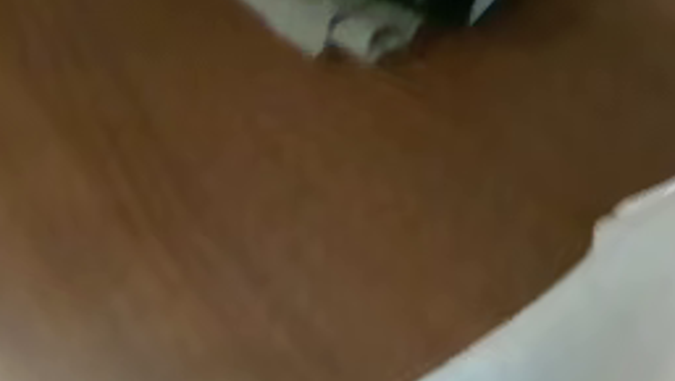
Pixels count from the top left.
Looking through the camera, the spot at (151, 300) is about 42.5 centimeters away.
Looking through the camera, the spot at (59, 130) is about 49.5 centimeters away.
Looking through the camera, the spot at (282, 311) is about 40.7 centimeters away.
Looking through the camera, the spot at (114, 193) is about 46.3 centimeters away.
Looking through the camera, the spot at (361, 227) is about 41.9 centimeters away.
Looking through the camera, the spot at (518, 48) is about 45.0 centimeters away.
